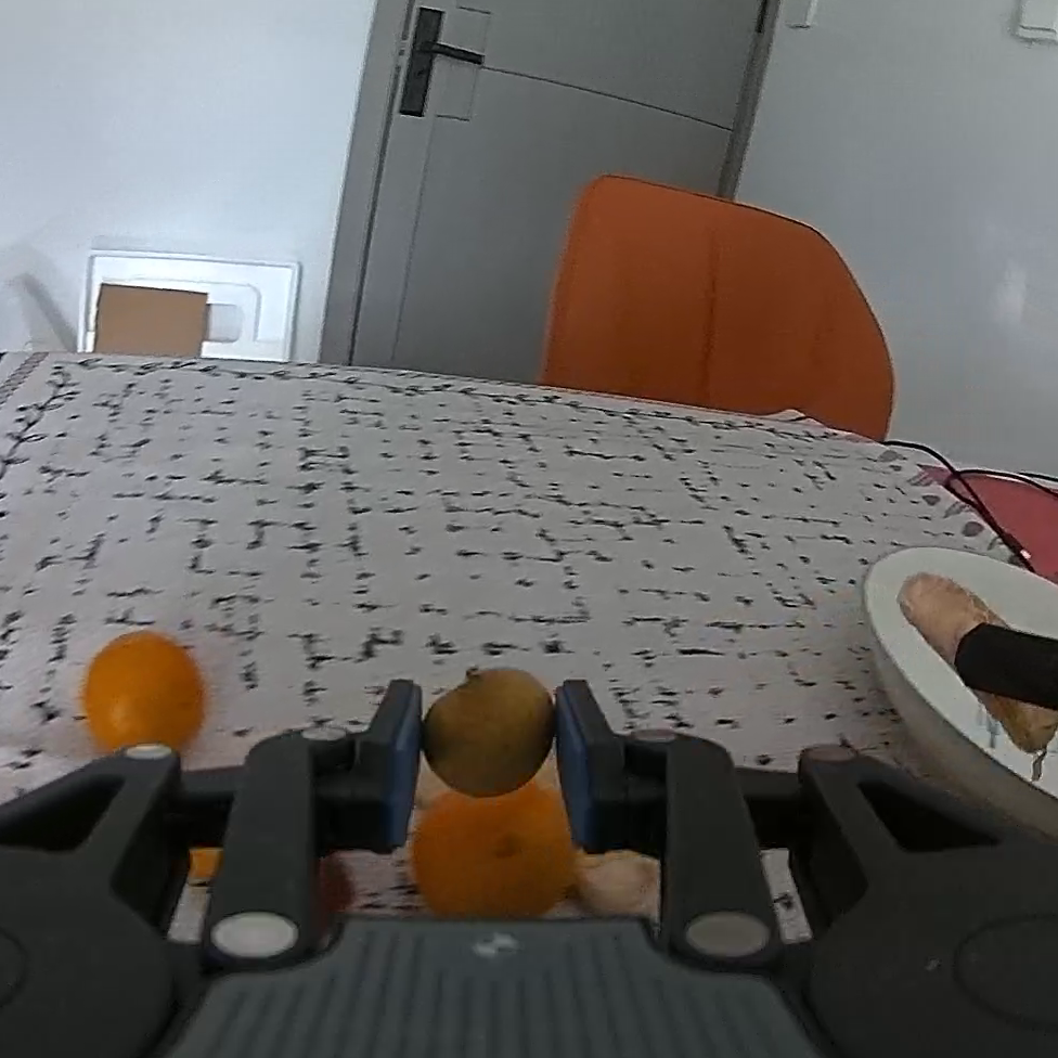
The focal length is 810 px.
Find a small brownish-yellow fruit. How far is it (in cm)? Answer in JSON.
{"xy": [486, 731], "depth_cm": 13.1}
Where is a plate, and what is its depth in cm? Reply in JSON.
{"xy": [1045, 795], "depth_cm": 21.5}
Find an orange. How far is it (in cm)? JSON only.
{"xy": [142, 692], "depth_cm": 20.7}
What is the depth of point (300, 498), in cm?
37.3
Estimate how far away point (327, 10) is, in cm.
138.7
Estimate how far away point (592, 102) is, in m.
1.596
